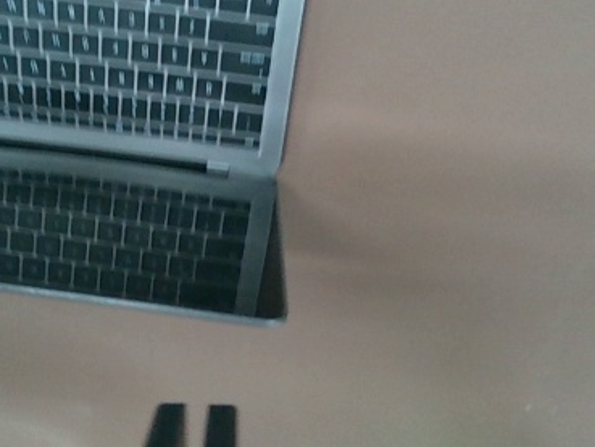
Input: Distance of pixel [212, 16] from the lens? Tell me briefly.
Output: It's about 38.0 centimetres away.
Input: Roughly how far is pixel [237, 305] from pixel [237, 336] in the actual scene? Tell me briefly.
Output: Estimated: 23.8 centimetres.
Input: Camera-wise, pixel [281, 191] or pixel [8, 239], which is closer? Tell me briefly.
Output: I'd say pixel [8, 239].
Input: What is the depth value of pixel [237, 336]? Tell me briefly.
Output: About 48.1 centimetres.
Input: What's the z-distance of pixel [237, 305] from the camera? Tell me briefly.
Output: Approximately 25.0 centimetres.
